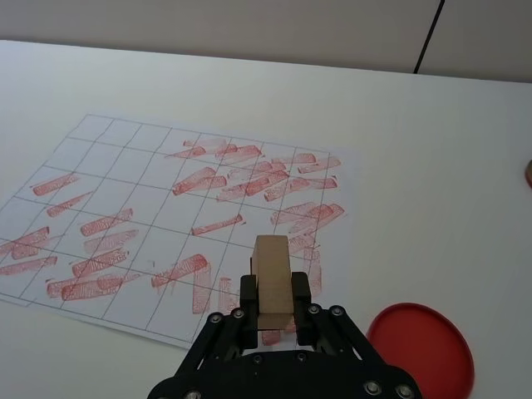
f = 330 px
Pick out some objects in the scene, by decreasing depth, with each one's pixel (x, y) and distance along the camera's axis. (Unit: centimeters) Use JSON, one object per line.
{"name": "white grid paper", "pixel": [108, 176], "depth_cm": 30.4}
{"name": "red round plate", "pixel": [417, 339], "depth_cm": 21.9}

